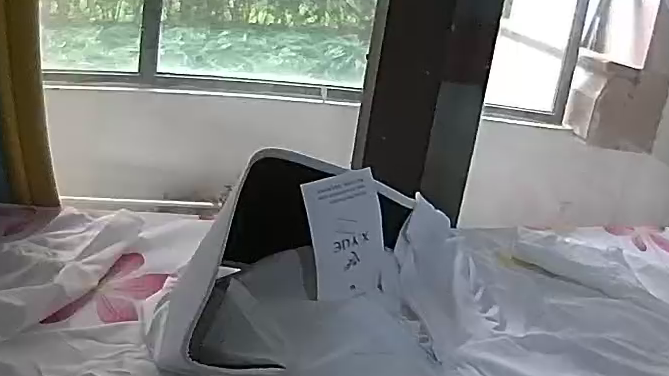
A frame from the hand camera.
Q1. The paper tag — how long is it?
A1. about 84 millimeters

